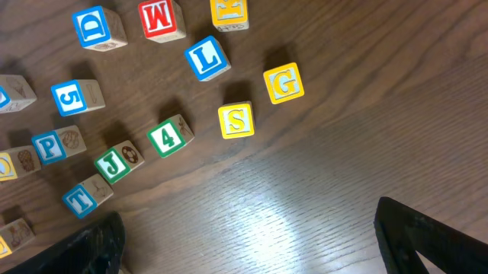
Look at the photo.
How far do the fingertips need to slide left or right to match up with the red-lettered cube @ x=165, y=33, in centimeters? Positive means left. 6.9
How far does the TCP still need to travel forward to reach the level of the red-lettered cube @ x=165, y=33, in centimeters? 16.3
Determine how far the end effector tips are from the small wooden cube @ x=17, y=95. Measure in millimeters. 287
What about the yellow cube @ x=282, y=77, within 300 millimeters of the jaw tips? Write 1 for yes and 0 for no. 1
